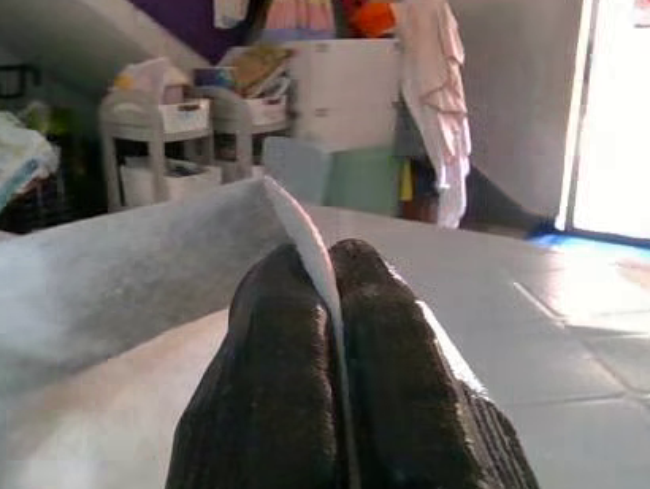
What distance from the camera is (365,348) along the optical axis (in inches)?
2.69

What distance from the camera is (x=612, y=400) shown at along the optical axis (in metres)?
0.412

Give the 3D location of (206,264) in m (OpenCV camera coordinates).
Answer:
(-0.019, 0.003, 0.103)

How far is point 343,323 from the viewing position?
0.074m

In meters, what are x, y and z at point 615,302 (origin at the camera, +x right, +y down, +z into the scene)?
(0.240, 0.048, 0.563)

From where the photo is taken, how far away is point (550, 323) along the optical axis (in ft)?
1.707

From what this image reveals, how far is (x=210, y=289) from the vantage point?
104 millimetres

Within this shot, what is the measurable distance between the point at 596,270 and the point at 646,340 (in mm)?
155

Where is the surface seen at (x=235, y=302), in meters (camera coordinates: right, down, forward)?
(-0.011, 0.007, 0.078)

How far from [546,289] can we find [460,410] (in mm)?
554

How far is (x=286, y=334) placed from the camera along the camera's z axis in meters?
0.067

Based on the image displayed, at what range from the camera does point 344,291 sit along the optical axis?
7.8 centimetres

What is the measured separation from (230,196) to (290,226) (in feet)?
0.045

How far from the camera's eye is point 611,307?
555 millimetres

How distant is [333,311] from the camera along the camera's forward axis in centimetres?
7.5

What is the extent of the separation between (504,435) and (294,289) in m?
0.027
